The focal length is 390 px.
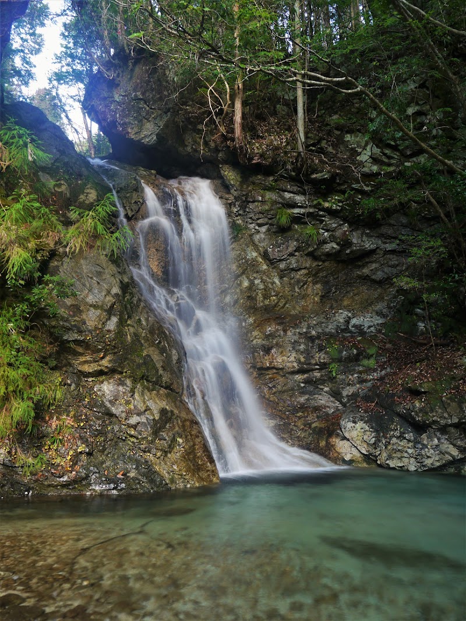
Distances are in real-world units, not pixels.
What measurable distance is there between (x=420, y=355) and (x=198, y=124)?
8.44 m

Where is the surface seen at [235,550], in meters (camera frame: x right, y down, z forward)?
(0.02, 2.06, 3.38)

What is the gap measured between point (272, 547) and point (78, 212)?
20.0 feet

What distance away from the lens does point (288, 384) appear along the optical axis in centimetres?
869

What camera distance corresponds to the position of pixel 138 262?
8891 mm

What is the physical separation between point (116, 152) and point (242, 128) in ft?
14.4

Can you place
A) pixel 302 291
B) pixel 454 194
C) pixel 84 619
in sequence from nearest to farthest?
pixel 84 619 < pixel 454 194 < pixel 302 291

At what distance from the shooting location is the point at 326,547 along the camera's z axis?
3473 millimetres

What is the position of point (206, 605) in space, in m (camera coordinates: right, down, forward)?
(-0.17, 1.88, 2.50)

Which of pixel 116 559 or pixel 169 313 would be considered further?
pixel 169 313

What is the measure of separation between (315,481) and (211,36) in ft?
23.6

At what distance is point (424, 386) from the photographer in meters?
7.41

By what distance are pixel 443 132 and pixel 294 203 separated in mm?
4203

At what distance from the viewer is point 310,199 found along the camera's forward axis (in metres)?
10.4

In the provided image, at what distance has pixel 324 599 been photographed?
8.46ft

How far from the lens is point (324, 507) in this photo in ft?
15.7

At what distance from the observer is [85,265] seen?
21.3ft

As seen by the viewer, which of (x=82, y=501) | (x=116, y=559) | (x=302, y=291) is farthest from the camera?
(x=302, y=291)

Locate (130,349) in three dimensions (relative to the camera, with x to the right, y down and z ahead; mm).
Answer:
(-1641, 626, 6316)

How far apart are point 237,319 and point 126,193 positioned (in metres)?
4.04

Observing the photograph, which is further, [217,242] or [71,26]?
[71,26]

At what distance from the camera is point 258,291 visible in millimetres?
10023

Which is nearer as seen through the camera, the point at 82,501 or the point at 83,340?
the point at 82,501
